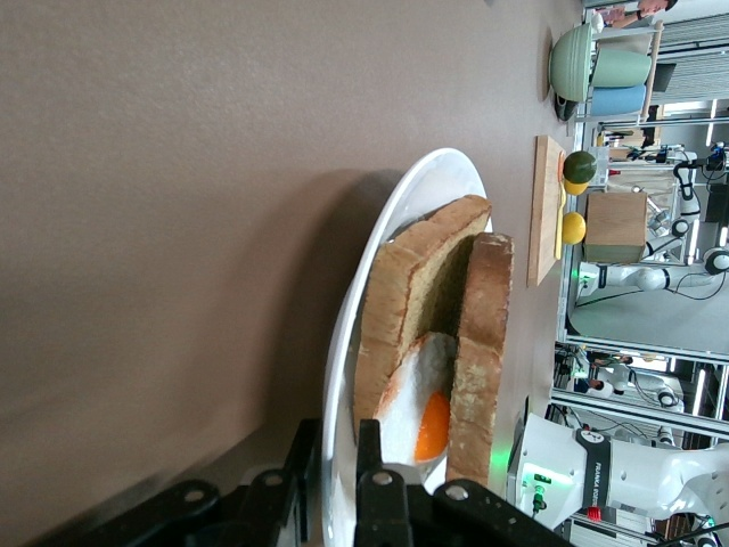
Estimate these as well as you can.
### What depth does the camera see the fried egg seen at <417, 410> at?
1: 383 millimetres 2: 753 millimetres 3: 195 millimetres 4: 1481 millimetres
3: 195 millimetres

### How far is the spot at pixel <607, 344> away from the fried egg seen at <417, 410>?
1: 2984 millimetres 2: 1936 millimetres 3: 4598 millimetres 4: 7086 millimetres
2: 1936 millimetres

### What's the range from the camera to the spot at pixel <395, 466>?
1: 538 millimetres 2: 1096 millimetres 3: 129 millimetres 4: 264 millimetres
3: 129 millimetres

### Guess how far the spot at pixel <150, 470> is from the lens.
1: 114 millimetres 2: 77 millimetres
1: 114 millimetres

